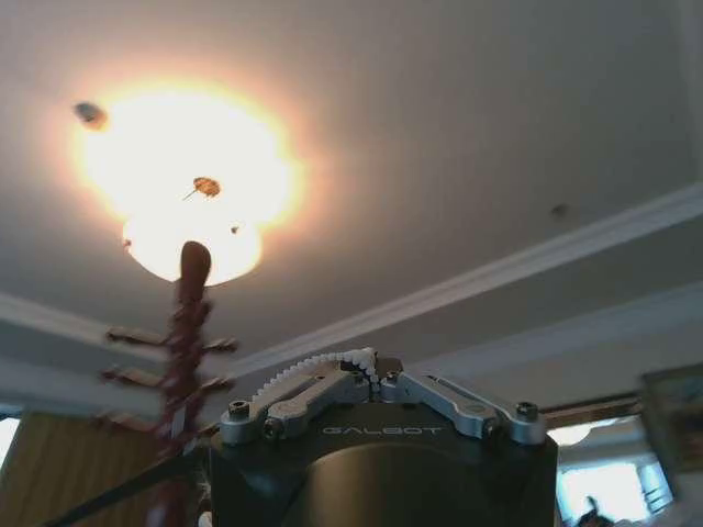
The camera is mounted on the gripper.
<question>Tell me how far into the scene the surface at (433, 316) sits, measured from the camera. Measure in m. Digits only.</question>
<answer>3.12</answer>
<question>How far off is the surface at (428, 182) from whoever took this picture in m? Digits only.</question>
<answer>2.12</answer>
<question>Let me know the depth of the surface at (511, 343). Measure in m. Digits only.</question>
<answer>3.56</answer>
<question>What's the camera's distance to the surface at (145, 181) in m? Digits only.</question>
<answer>2.00</answer>
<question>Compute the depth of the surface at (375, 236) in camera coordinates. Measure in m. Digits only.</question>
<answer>2.48</answer>
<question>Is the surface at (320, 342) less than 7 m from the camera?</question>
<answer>Yes</answer>
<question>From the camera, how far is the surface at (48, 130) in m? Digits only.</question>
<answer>1.72</answer>
